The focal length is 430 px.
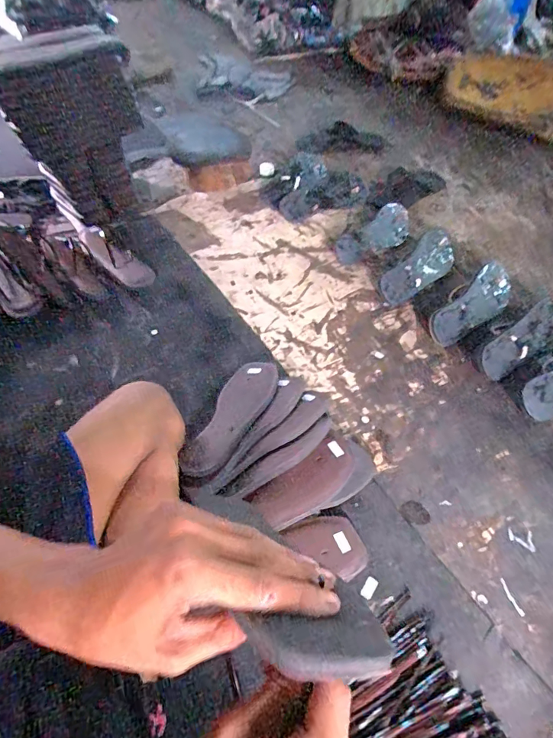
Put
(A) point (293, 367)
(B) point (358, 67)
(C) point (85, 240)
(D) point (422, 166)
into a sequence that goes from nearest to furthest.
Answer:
(A) point (293, 367)
(C) point (85, 240)
(D) point (422, 166)
(B) point (358, 67)

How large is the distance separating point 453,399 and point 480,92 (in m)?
1.176

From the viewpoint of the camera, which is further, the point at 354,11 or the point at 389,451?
the point at 354,11

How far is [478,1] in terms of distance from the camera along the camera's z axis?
1.548 meters

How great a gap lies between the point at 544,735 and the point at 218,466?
0.454 m

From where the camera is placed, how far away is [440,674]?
1.545 feet

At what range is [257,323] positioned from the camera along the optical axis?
0.842m

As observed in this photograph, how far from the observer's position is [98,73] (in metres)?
0.871

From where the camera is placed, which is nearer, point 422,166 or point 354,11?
point 422,166

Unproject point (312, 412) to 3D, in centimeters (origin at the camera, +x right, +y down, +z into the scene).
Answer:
(5.4, 6.5, 63.4)

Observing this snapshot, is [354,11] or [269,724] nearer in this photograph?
[269,724]

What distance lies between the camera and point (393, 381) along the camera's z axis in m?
0.762

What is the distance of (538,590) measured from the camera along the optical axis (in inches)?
21.50

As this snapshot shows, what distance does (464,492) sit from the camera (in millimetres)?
631

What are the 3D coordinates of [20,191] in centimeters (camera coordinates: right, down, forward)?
(-62.7, -43.4, 105.1)

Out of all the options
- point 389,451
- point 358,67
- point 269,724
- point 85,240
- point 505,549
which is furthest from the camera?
point 358,67

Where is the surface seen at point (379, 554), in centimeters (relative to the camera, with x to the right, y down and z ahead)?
(13.4, 23.9, 55.5)

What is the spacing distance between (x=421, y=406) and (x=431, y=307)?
0.797ft

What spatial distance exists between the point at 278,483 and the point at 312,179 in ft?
2.597

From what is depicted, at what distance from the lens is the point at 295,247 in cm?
98.6

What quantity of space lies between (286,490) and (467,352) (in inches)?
17.45

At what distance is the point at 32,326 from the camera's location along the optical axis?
79.1 cm

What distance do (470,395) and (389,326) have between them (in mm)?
201
